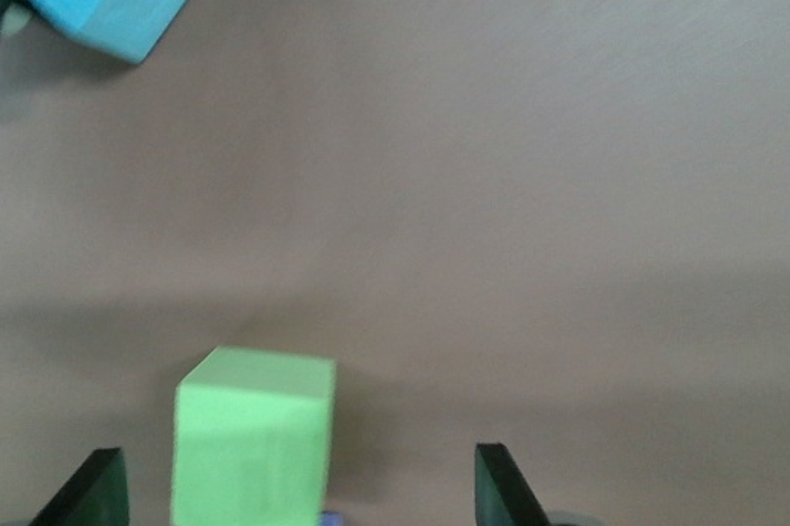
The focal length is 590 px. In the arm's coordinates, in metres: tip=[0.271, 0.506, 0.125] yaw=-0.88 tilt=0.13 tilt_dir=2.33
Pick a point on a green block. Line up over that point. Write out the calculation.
Green block: pixel (252, 407)
Spot straight below the gripper: (349, 334)
Error right in the picture ~ -0.026 m
Error up in the picture ~ -0.007 m
Picture right, in the arm's axes = (cos(yaw), sin(yaw)) = (cos(-0.88), sin(-0.88)) = (0.637, -0.771)
Picture up, in the arm's axes = (-sin(yaw), cos(yaw)) = (0.771, 0.637)
Move = error right * picture right + error up * picture up = -0.026 * (0.637, -0.771) + (-0.007) * (0.771, 0.637) = (-0.022, 0.016) m
Goal = tip + move = (0.271, 0.506) + (-0.022, 0.016) = (0.249, 0.522) m
Distance to move = sqrt((-0.022)**2 + 0.016**2) = 0.027 m
Lined up to begin with (within 0.02 m)? 0.027 >= 0.02, so no
